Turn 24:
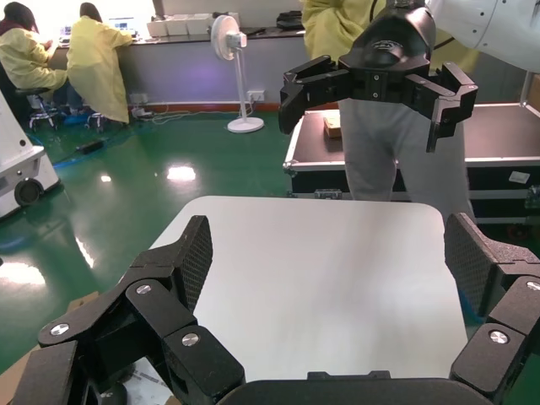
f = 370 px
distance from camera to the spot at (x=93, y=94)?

3.49m

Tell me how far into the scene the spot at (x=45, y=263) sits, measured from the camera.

1.97m

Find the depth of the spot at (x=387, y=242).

0.69m

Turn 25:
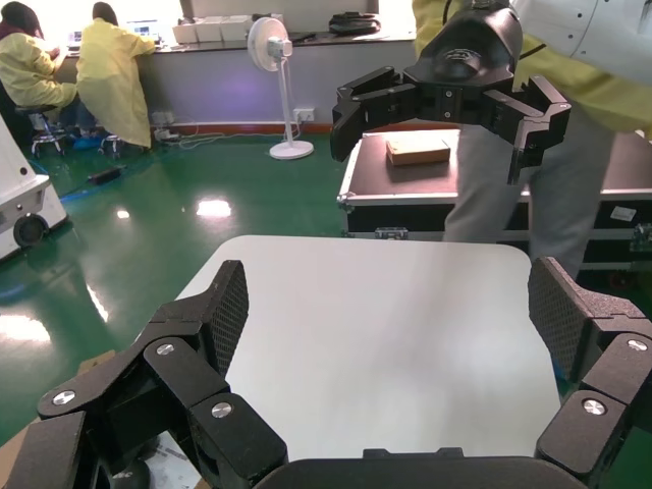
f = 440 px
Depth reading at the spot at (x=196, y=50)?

3.42m

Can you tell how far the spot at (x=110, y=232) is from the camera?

2.54m

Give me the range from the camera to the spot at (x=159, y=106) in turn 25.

3.83m

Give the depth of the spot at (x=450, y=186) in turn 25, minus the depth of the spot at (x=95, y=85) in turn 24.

-1.85m

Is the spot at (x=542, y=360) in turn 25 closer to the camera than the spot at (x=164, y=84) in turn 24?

yes

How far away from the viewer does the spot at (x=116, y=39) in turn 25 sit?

3.33m

